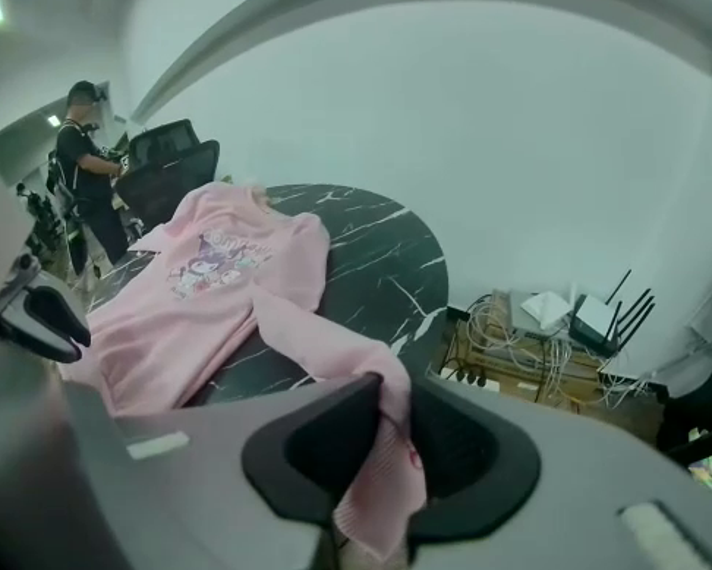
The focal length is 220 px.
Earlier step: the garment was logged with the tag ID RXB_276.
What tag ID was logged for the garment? The garment's logged tag ID was RXB_276.
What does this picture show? A gripper holds the sleeve of a pink sweatshirt laid on a dark marbled table, with a person and an office chair in the background and networking gear to the right.
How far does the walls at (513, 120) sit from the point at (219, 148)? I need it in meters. 1.289 m
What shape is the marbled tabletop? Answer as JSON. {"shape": "round"}
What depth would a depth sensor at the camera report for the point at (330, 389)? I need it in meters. 0.093 m
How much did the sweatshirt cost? I can't tell the sweatshirt's price from the photo.
